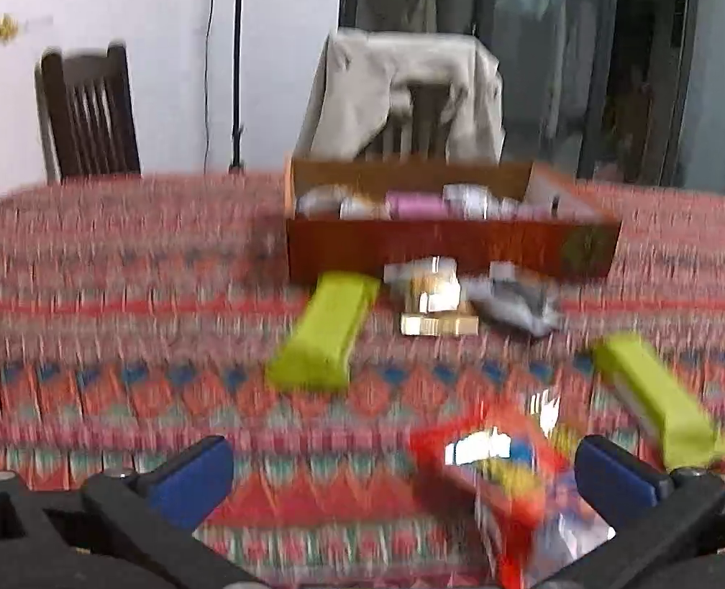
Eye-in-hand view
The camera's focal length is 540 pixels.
From the camera, how far is the spot at pixel (83, 356)? Tell me briefly.
Answer: It's 358 mm away.
From the camera, how far is the spot at pixel (723, 72)? Tell me briefly.
Answer: It's 2041 mm away.
From the camera, how far is the spot at pixel (8, 185)? Tell me briefly.
Answer: It's 736 mm away.
From the camera, how far is the spot at pixel (436, 29)? Tell me briefly.
Answer: It's 2274 mm away.
From the camera, how far is the spot at pixel (121, 23)? Tell me briefly.
Answer: It's 1094 mm away.
From the camera, how far is the spot at pixel (257, 265)? Tell me briefly.
Answer: It's 506 mm away.
From where this photo was taken, how far away is the spot at pixel (257, 195)? Tell me briefly.
Answer: It's roughly 700 mm from the lens.
How far off is the spot at pixel (436, 29) from the spot at pixel (8, 185)? Tell me briefly.
Answer: Straight line: 2079 mm.
